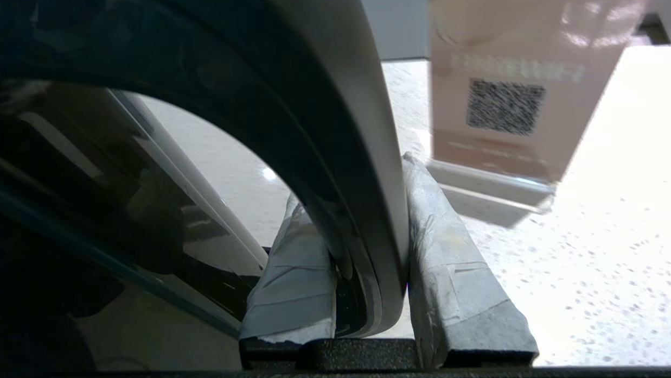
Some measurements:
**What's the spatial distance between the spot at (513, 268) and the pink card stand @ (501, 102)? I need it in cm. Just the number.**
11.6

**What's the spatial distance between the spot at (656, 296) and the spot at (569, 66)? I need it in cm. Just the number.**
15.4

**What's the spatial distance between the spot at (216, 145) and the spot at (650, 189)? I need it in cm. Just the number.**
39.9

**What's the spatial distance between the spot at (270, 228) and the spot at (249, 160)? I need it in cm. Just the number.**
9.3

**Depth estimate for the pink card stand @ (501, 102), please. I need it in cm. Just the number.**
21.7

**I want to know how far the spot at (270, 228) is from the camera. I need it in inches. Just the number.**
12.4

